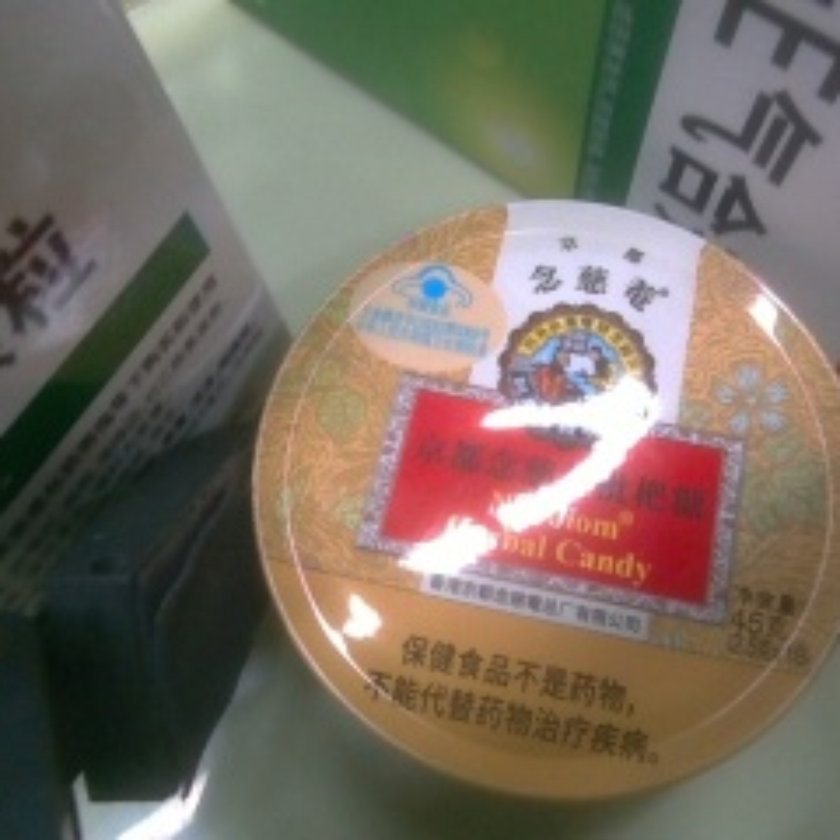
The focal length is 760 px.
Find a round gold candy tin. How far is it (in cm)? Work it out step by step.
Pixel: (561, 509)
Edge pixels: (344, 285), (775, 715)
Size in pixels = √((775 - 344)² + (715 - 285)²) = 609 px
True size ≈ 6.0 cm
Depth = focal length · true size / size in pixels = 760 · 6.0 / 609 = 7.5 cm
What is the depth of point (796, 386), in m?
0.077
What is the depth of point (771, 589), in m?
0.073
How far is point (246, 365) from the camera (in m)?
0.085
